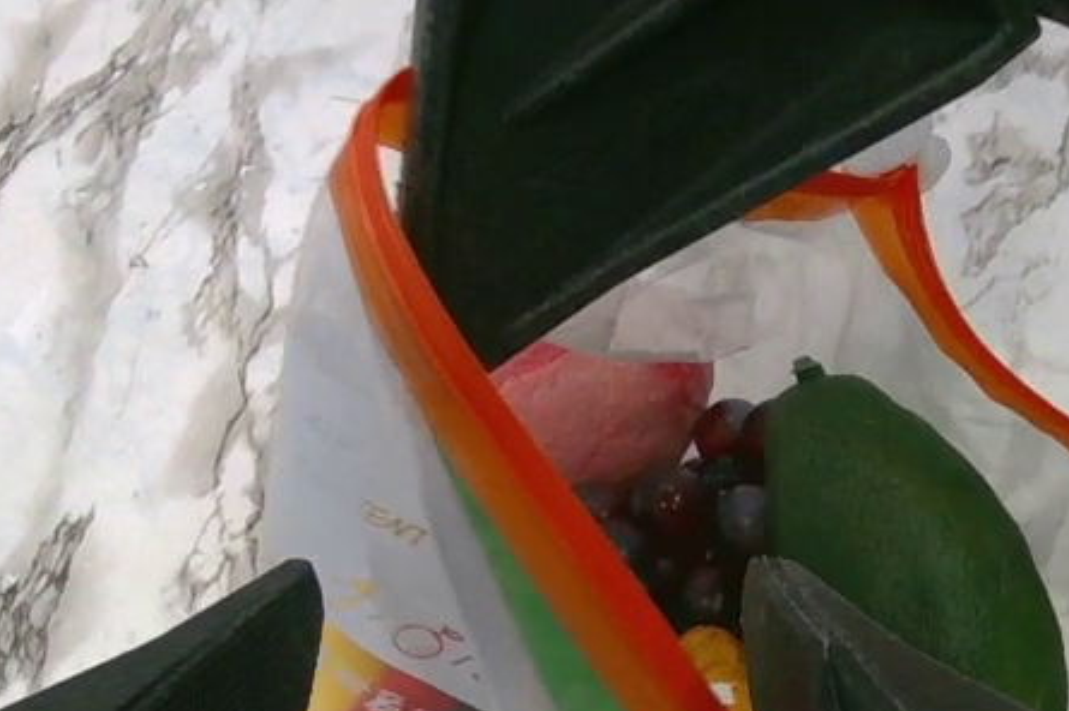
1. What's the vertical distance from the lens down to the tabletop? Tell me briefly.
The camera is at 14.1 inches.
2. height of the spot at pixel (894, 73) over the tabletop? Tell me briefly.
It's 10.4 inches up.
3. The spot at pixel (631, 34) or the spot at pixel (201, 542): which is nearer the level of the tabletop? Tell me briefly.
It's the spot at pixel (201, 542).
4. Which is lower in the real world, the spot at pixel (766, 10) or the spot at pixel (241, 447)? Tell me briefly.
It's the spot at pixel (241, 447).
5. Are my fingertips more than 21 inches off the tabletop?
No
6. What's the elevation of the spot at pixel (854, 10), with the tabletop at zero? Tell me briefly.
It's 10.5 inches up.
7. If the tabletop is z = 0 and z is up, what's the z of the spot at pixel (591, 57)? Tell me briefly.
Its height is 10.5 inches.
